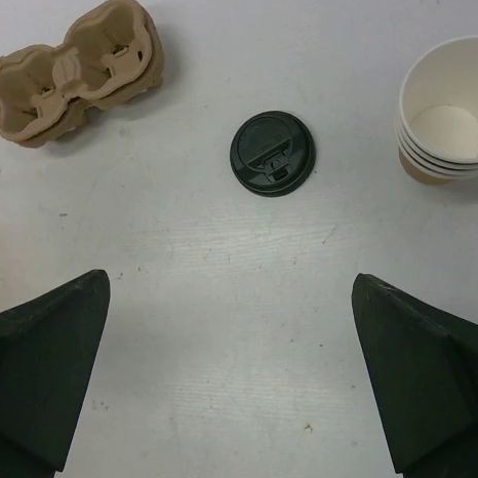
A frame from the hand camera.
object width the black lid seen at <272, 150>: 3.4 inches.
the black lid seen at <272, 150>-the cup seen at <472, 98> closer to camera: The cup.
